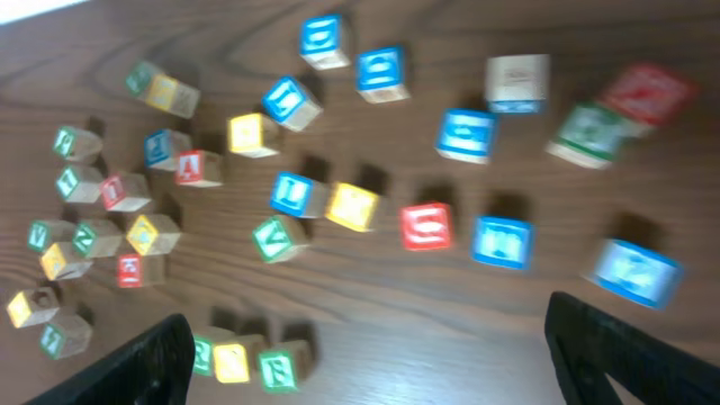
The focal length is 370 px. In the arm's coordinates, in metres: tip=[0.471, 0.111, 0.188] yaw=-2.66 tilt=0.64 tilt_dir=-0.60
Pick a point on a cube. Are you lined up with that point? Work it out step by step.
Cube: pixel (503, 235)
Going straight down, the gripper lands at: (443, 278)
Gap right in the image ≈ 0.043 m
Gap up in the image ≈ 0.031 m
Image right, in the arm's axes = (cos(yaw), sin(yaw)) = (cos(-2.66), sin(-2.66)) = (-0.886, -0.463)
Image up, in the arm's axes = (-sin(yaw), cos(yaw)) = (0.463, -0.886)
Move = gap right * image right + gap up * image up = 0.043 * (-0.886, -0.463) + 0.031 * (0.463, -0.886) = (-0.024, -0.047) m
Target = tip + move = (0.471, 0.111) + (-0.024, -0.047) = (0.447, 0.064) m
Length of the move = sqrt((-0.024)^2 + (-0.047)^2) = 0.053 m
Lined up (within 0.02 m)? 0.053 >= 0.02, so no
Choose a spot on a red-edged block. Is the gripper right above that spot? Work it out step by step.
Red-edged block: pixel (425, 225)
Going straight down, the gripper lands at: (443, 278)
Gap right in the image ≈ -0.007 m
Gap up in the image ≈ 0.038 m
Image right, in the arm's axes = (cos(yaw), sin(yaw)) = (cos(-2.66), sin(-2.66)) = (-0.886, -0.463)
Image up, in the arm's axes = (-sin(yaw), cos(yaw)) = (0.463, -0.886)
Move = gap right * image right + gap up * image up = -0.007 * (-0.886, -0.463) + 0.038 * (0.463, -0.886) = (0.024, -0.030) m
Target = tip + move = (0.471, 0.111) + (0.024, -0.030) = (0.495, 0.081) m
Length of the move = sqrt(0.024^2 + (-0.030)^2) = 0.038 m
Lined up (within 0.02 m)? 0.038 >= 0.02, so no
